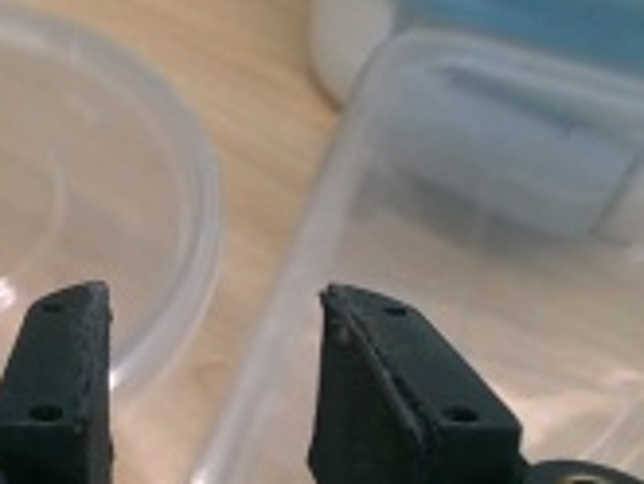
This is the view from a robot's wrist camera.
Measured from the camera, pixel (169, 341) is 19.8 cm away.
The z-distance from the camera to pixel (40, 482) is 7.2 cm.
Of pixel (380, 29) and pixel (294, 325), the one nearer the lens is pixel (294, 325).
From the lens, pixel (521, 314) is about 23.5 cm away.
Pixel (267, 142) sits 26.9 cm from the camera.
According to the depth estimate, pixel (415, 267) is 24.1 cm from the camera.
